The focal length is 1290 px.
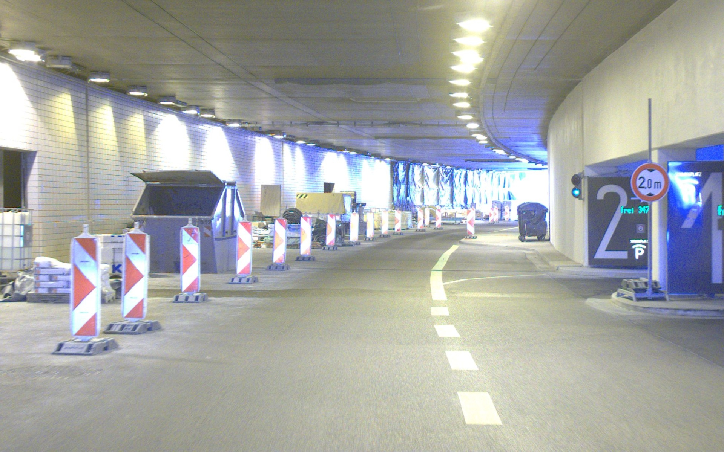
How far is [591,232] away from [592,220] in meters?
0.30

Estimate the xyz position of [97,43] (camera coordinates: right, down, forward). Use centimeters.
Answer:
(-484, -327, 2383)

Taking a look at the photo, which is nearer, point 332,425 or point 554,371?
point 332,425

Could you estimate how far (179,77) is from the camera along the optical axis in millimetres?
30456

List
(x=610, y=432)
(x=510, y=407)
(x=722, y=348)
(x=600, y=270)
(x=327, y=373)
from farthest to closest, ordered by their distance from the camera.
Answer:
(x=600, y=270), (x=722, y=348), (x=327, y=373), (x=510, y=407), (x=610, y=432)

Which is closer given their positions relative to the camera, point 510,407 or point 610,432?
point 610,432

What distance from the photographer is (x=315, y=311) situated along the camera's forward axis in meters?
18.5

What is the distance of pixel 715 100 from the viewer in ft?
54.9

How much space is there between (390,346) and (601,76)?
618 inches

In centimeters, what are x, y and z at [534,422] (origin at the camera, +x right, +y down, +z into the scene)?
(124, 142, 915)

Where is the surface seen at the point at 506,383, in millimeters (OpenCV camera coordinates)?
(1277, 1403, 11245)

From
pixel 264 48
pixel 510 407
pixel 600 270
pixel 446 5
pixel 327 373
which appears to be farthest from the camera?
pixel 600 270

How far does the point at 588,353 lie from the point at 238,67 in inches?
637

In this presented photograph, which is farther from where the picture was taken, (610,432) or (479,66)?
(479,66)

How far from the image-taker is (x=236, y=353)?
13353 millimetres

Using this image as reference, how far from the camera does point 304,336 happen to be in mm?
15105

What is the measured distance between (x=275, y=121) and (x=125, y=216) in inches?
603

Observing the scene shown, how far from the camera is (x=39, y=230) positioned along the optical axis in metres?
22.0

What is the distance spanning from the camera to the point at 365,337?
15.0 metres

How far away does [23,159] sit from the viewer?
3004 centimetres

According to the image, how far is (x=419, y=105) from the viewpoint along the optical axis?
127ft

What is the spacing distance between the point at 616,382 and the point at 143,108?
2544cm

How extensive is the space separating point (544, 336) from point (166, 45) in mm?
11279
